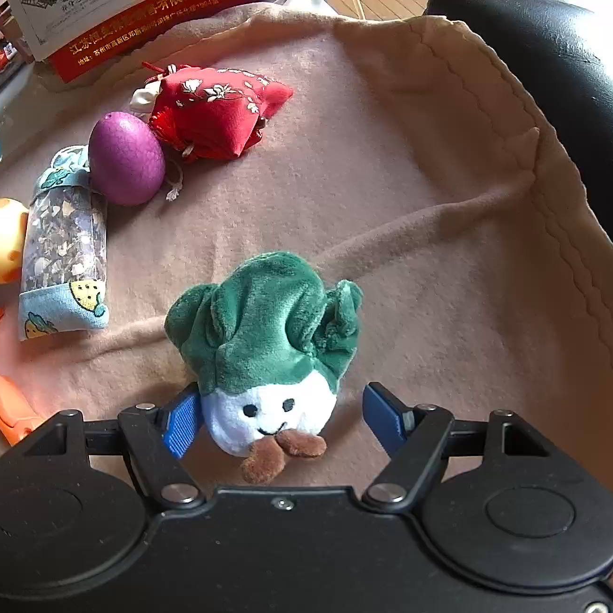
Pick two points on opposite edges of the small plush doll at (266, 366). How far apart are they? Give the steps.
Actual size ~ 5.7 cm
Edges: (201, 399), (358, 321)
Size in pixels = sqrt((358 - 201)**2 + (399 - 321)**2) = 175 px
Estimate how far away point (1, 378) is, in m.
0.176
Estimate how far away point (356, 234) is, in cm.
16.2
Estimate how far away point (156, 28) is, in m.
0.189
